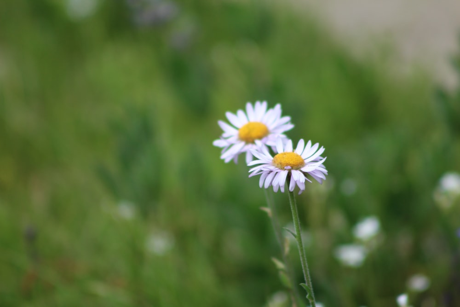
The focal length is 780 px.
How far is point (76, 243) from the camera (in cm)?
56.6
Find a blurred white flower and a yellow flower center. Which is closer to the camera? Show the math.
Blurred white flower: pixel (351, 254), depth ≈ 46.0 cm
Yellow flower center: pixel (288, 160), depth ≈ 30.8 cm
Comparison: 30.8 < 46.0
Answer: yellow flower center
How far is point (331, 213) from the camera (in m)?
0.519
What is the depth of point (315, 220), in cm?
51.1
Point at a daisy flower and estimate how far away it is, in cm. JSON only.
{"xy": [251, 130], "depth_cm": 35.0}
